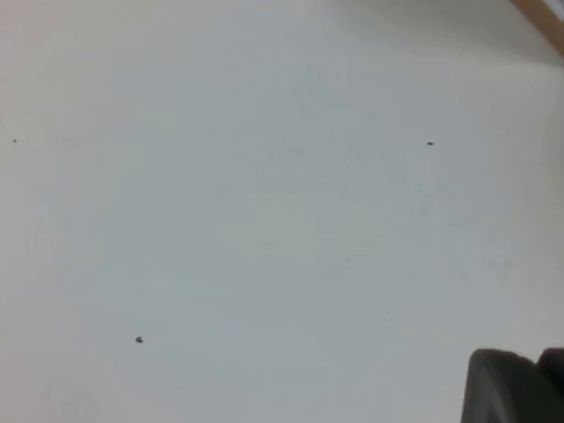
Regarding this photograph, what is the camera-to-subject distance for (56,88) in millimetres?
443

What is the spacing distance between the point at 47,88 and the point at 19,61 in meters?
0.043

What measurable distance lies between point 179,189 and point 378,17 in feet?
0.628

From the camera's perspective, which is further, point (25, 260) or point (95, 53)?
point (95, 53)

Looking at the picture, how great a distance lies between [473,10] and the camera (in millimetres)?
476

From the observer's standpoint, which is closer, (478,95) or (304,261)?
(304,261)

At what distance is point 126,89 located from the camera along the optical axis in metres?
0.437

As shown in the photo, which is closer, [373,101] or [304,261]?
[304,261]

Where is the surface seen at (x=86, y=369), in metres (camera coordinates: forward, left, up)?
(0.283, 0.073, -0.060)

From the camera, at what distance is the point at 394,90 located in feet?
1.364

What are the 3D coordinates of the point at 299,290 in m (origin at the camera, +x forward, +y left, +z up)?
(0.306, -0.007, -0.032)

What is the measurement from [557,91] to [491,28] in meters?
0.074

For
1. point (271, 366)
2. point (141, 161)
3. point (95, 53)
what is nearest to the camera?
point (271, 366)

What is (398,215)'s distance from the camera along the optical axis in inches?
13.28

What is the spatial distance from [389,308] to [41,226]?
0.164m

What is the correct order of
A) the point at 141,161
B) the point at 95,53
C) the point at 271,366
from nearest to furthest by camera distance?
the point at 271,366 → the point at 141,161 → the point at 95,53

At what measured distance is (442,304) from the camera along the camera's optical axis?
0.297 meters

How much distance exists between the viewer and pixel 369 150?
0.376 m

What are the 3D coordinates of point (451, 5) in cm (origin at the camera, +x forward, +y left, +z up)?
(48.2, -10.2, 12.5)

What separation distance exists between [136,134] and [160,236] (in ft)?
0.277

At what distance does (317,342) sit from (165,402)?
6.0 cm

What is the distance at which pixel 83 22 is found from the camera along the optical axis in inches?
19.95

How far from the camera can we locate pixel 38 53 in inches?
18.80
